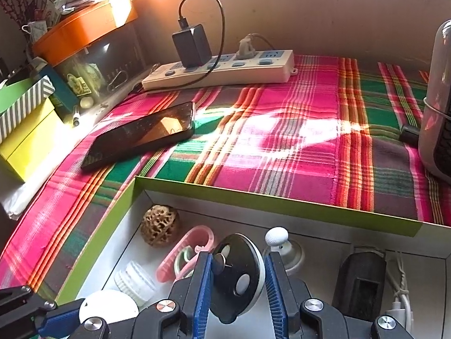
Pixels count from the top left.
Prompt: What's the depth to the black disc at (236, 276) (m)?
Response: 0.11

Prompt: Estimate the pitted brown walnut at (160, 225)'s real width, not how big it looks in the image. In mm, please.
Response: 26

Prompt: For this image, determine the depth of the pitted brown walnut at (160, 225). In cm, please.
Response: 16

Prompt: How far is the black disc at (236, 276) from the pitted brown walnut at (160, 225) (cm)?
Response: 8

